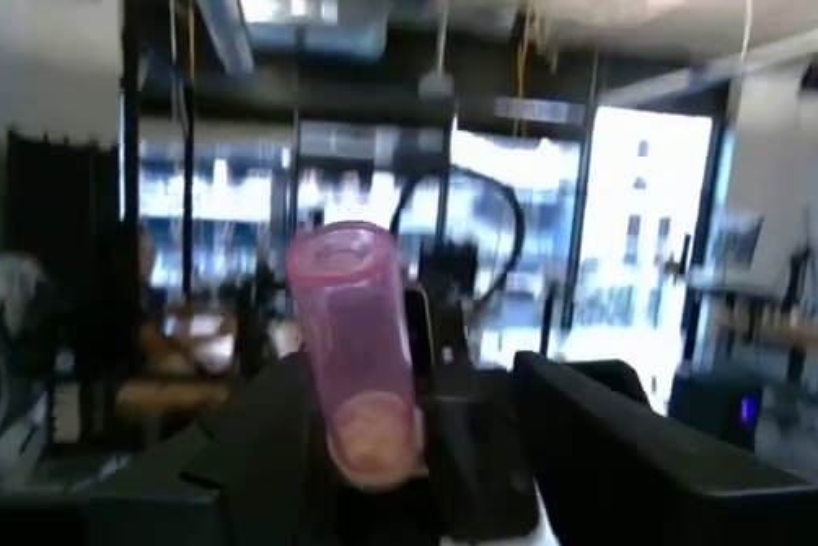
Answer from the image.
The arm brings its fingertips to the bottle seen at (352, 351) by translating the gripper 0.6 in to the left, 0.2 in up and 0.2 in forward.
